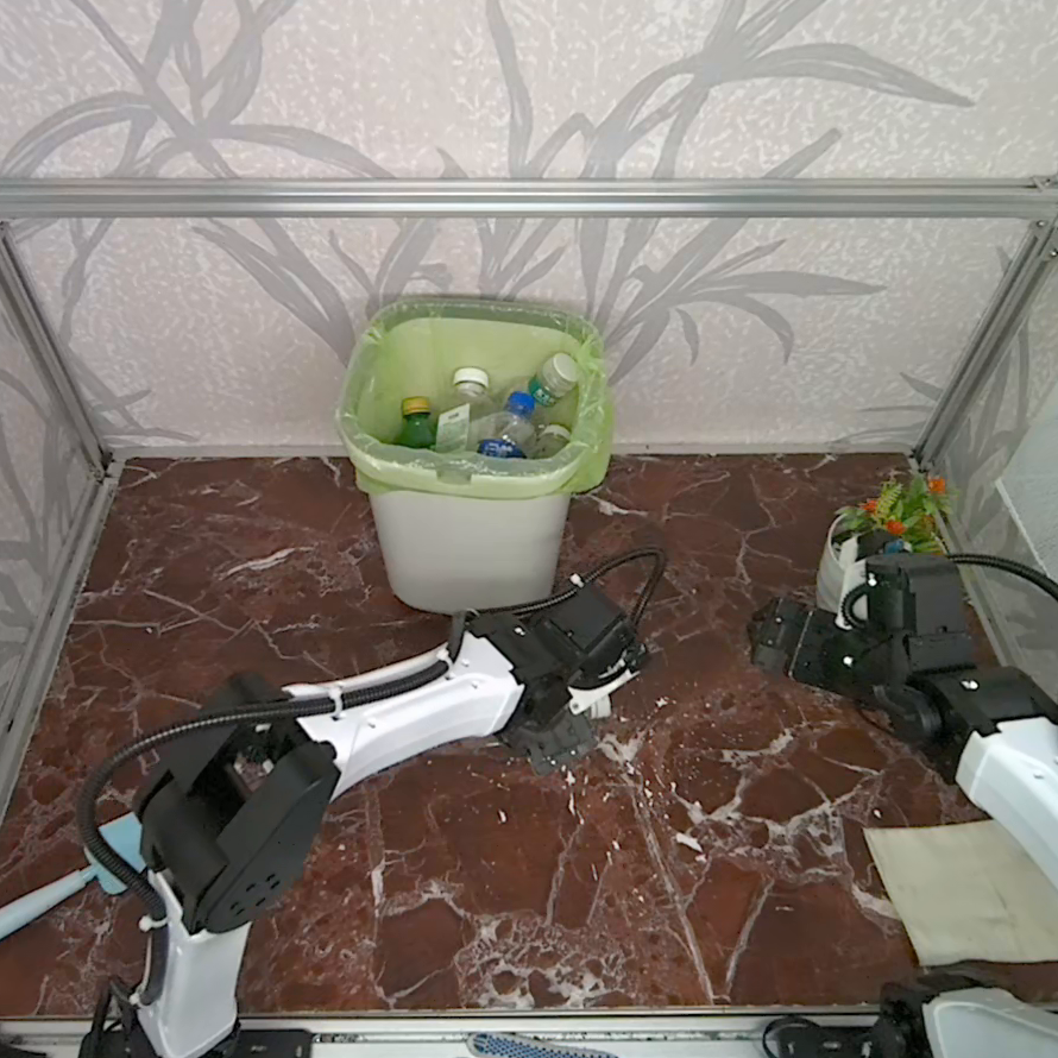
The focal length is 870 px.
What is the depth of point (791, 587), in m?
1.09
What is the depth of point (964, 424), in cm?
120.8
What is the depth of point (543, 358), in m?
0.97
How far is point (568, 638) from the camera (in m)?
0.71
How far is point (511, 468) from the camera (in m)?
0.80
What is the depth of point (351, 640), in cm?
105.6
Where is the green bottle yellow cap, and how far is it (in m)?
(420, 430), 1.032 m
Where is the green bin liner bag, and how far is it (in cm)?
(398, 350), 96.8 cm
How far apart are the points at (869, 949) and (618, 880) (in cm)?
23.8
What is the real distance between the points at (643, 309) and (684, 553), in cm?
31.8
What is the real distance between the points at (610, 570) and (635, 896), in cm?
34.4
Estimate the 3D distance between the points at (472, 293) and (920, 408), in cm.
65.8
